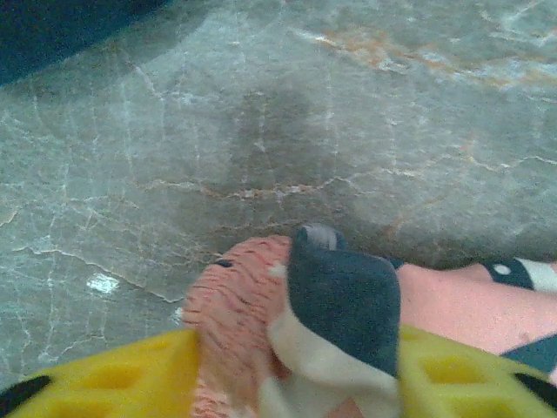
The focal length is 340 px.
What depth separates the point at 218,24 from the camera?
4.13 inches

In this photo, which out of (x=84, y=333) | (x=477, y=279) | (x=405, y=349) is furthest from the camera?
(x=84, y=333)

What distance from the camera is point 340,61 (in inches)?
4.28

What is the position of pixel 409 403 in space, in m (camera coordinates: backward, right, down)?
(-0.061, 0.024, 0.035)

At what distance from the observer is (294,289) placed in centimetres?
8.5

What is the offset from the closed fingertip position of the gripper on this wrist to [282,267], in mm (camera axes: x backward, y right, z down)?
(-3, 1, -18)

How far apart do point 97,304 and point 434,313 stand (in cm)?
11.4

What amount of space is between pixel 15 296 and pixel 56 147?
5.8cm

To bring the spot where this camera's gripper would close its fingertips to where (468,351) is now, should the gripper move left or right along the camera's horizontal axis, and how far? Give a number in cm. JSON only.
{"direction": "right", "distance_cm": 3.9}

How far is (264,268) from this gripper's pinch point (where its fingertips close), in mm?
19

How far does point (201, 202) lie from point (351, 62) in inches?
2.65

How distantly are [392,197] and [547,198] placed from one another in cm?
5.7

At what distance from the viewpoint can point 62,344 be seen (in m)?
0.129

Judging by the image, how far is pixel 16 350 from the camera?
12.9 centimetres

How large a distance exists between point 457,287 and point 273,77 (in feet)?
0.277

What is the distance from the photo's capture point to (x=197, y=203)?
4.64 inches

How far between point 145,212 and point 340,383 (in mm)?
83

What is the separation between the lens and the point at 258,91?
0.361 ft

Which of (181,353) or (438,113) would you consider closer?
(181,353)

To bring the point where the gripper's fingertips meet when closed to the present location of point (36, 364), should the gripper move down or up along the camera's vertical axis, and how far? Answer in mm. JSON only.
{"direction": "down", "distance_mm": 25}

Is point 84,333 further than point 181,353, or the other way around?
point 84,333

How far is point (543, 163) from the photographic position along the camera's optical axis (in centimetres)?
11.8

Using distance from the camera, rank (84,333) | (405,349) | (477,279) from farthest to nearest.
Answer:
(84,333)
(477,279)
(405,349)

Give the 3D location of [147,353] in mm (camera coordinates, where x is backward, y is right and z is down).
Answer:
(-74, -28, 31)

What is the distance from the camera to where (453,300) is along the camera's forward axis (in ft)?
0.315

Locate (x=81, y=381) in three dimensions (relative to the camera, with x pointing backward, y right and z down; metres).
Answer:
(-0.066, -0.037, 0.033)

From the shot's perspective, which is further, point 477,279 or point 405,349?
point 477,279
